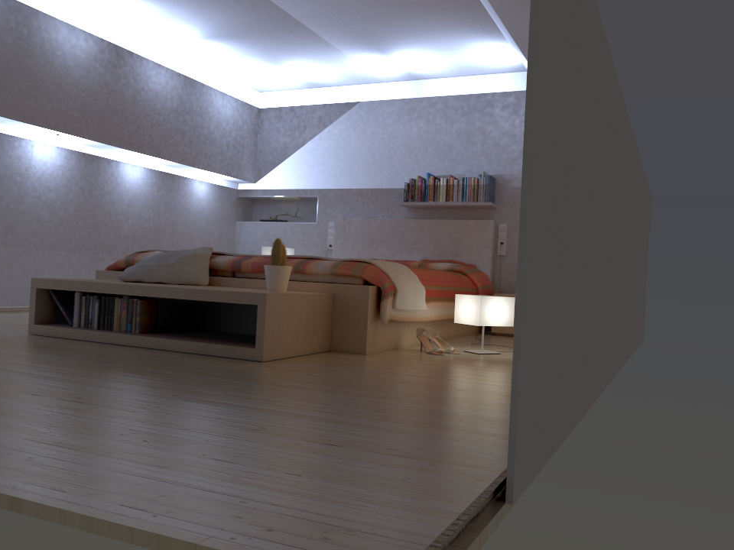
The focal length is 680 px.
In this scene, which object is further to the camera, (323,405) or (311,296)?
(311,296)

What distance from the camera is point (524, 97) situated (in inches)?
245

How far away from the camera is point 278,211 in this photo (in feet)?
25.2

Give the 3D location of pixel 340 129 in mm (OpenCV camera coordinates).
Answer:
(-273, -1512, 7025)

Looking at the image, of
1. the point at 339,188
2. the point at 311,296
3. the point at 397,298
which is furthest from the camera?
the point at 339,188

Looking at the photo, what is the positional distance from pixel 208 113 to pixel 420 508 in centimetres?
606

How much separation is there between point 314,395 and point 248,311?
1543 millimetres

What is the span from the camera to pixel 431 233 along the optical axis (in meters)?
6.47

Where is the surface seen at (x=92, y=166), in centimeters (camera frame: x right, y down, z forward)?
(-230, -91, 568)

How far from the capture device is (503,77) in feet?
20.7

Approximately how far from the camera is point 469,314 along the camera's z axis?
12.6 ft

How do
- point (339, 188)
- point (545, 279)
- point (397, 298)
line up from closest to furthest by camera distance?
1. point (545, 279)
2. point (397, 298)
3. point (339, 188)

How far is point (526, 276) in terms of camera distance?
1247mm

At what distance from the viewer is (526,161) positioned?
1.23 m

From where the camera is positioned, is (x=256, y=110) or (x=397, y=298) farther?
(x=256, y=110)

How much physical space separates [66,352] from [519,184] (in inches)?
173

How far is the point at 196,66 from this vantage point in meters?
6.48

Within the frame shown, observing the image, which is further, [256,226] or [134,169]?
[256,226]

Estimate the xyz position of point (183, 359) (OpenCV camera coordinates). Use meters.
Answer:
(-0.80, 0.37, 2.97)

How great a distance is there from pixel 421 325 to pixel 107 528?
3284 mm

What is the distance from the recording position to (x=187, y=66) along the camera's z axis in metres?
6.36

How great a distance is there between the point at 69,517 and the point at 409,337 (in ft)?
10.1

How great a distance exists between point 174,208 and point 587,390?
5224 mm
